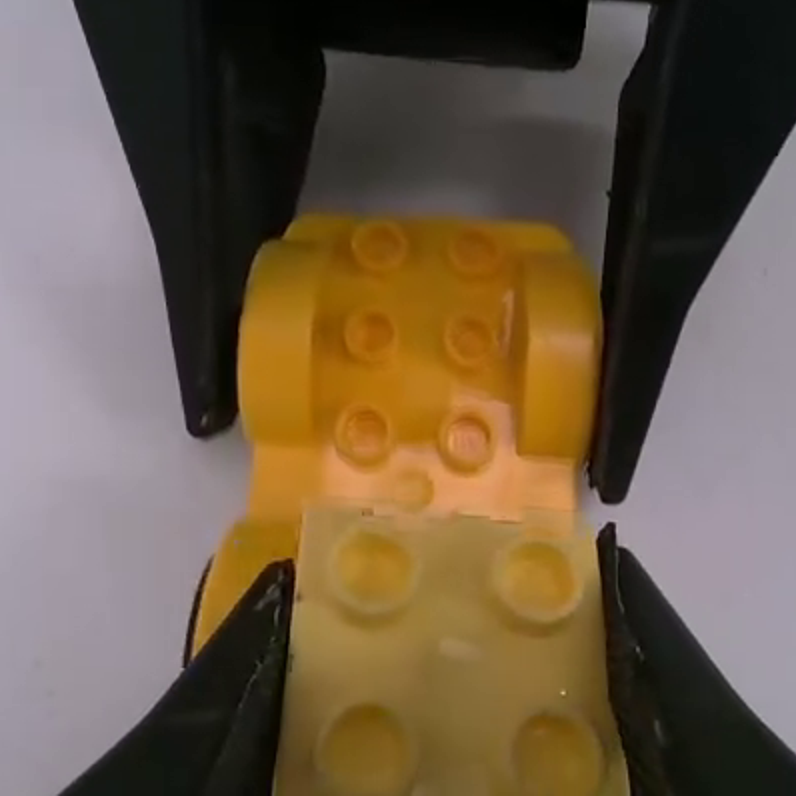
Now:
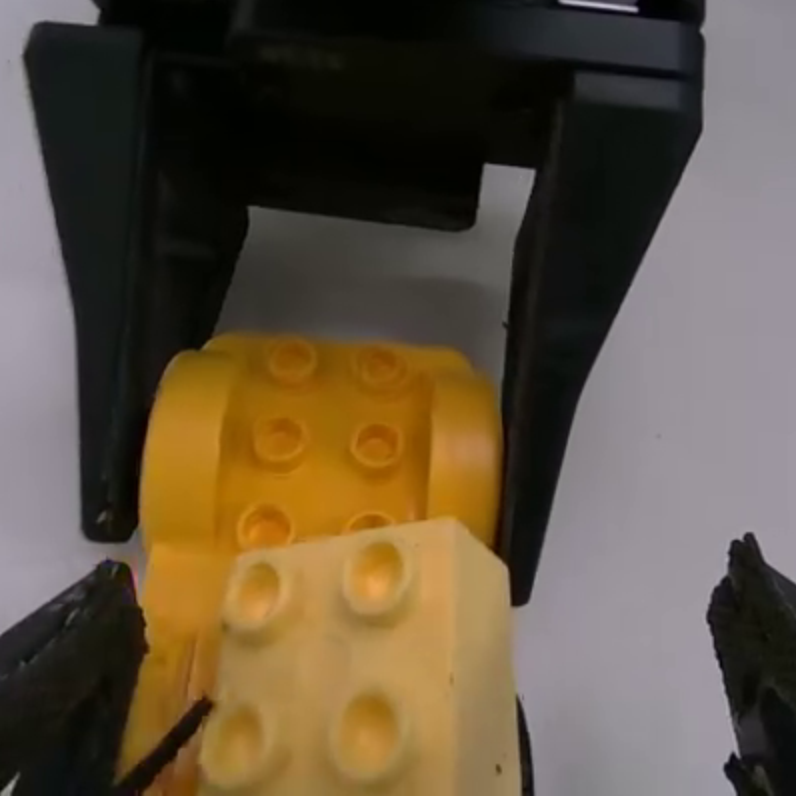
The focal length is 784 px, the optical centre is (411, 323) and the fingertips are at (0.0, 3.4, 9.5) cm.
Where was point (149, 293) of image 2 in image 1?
[221, 188]
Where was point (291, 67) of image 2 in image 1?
out of view
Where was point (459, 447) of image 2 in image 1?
[556, 348]
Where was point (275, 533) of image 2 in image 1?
[372, 431]
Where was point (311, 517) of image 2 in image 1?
[407, 414]
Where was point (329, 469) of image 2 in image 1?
[423, 365]
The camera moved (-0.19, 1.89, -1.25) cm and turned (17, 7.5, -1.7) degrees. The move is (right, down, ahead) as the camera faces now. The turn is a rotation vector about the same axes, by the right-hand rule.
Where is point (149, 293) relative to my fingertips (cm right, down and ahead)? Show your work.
Match in image 1: (221, 188)
Lens distortion: small
Without the rotation = (221, 188) rotated by (-17, -7.5, 1.7) degrees = (110, 415)
Shift in y = 415 − 293 = 122 px
Pixels from centre = 415 − 323 = 92 px
Depth = (focal length × move down − pixels from centre × move ahead) ÷ shift = (784 × 1.89 − 92 × (-1.25)) ÷ 122 = (1481.76 − (-115)) ÷ 122 = 1596.76 ÷ 122 = 13.1 cm
Right of the camera = (x − centre x) × depth ÷ focal length = (149 − 411) × 13.1 ÷ 784 = -4.4 cm
Down from the camera = (y − centre y) × depth ÷ focal length = (293 − 323) × 13.1 ÷ 784 = -0.5 cm
Offset = (right, down, depth) − fingertips = (-4.4, -0.5, 13.1) − (0.0, 3.4, 9.5) = (-4.4, -3.9, 3.6) cm
Would the fingertips close on that exact spot? no
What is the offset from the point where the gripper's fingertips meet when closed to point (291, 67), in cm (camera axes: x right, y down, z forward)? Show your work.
Match in image 1: out of view, so can't triangulate
Depth ≈ 12.0 cm
Right of the camera = (x − centre x) × depth ÷ focal length = (291 − 411) × 12.0 ÷ 784 = -1.8 cm
Down from the camera = (y − centre y) × depth ÷ focal length = (67 − 323) × 12.0 ÷ 784 = -3.9 cm
Offset = (right, down, depth) − fingertips = (-1.8, -3.9, 12.0) − (0.0, 3.4, 9.5) = (-1.8, -7.3, 2.5) cm
Would the fingertips close on that exact spot? no
